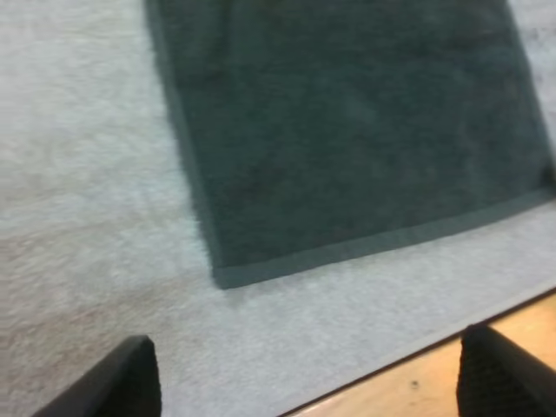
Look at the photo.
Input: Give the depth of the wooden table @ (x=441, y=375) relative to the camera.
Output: The z-distance from the camera to the wooden table @ (x=441, y=375) is 38.3 cm.
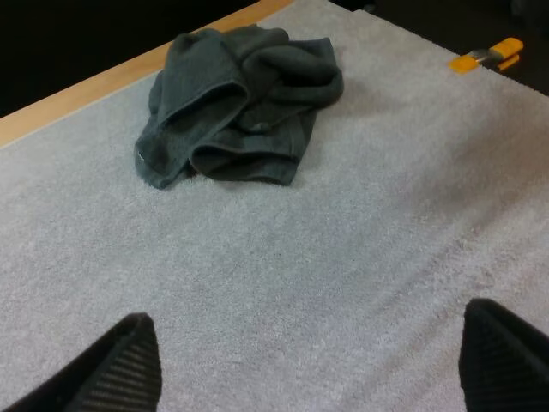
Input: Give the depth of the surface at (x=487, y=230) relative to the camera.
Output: The z-distance from the camera to the surface at (x=487, y=230) is 50.3 cm.
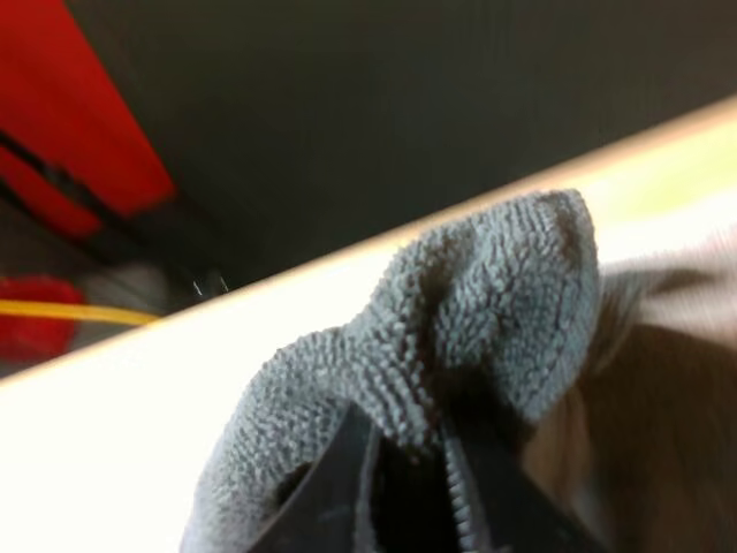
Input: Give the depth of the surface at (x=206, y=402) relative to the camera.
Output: The z-distance from the camera to the surface at (x=206, y=402) is 47.9 cm.
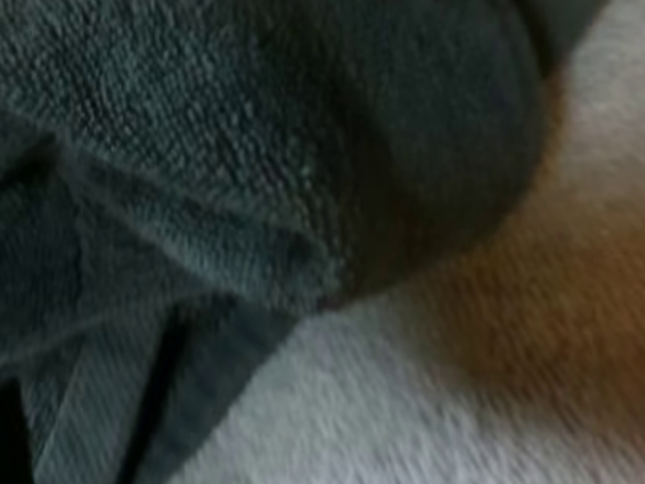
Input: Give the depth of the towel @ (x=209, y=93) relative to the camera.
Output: The z-distance from the camera to the towel @ (x=209, y=93) is 17.0 cm.
